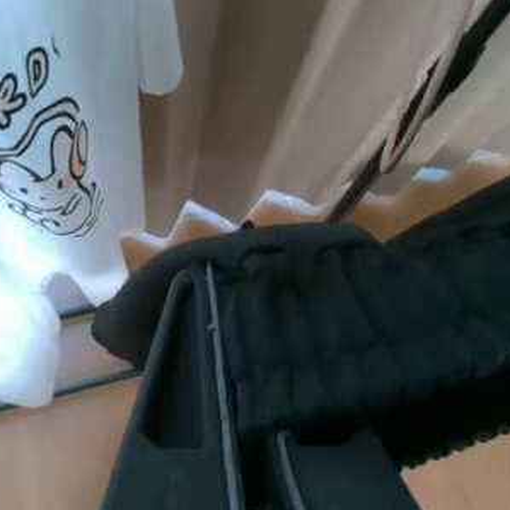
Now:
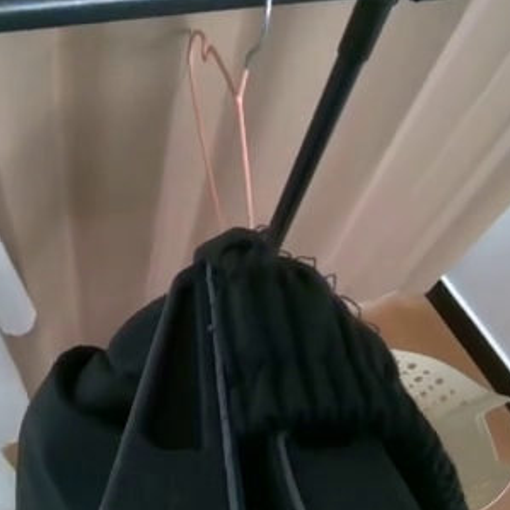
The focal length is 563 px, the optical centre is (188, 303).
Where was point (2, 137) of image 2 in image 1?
out of view
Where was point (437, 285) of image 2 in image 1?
out of view
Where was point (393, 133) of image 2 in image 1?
out of view
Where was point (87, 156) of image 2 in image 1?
out of view
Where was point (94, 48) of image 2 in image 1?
out of view
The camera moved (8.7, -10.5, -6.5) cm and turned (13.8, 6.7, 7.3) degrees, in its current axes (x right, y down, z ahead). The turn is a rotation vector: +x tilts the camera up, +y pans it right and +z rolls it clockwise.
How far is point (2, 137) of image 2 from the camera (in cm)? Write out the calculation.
Match in image 1: out of view, so can't triangulate
Depth by eye ≈ 54.6 cm
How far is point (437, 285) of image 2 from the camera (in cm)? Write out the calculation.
Match in image 1: out of view, so can't triangulate
Depth by eye ≈ 168.3 cm
